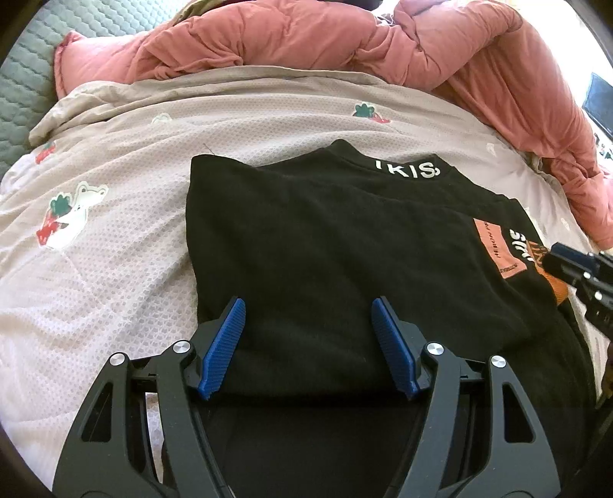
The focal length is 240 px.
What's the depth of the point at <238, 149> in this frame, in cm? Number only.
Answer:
21.6
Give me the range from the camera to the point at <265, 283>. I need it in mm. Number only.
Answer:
114
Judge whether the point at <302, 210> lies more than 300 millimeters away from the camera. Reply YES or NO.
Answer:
NO
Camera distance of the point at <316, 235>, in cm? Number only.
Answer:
13.4
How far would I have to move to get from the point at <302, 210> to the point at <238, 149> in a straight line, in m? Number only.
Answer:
0.123
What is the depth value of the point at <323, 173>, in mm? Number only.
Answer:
198
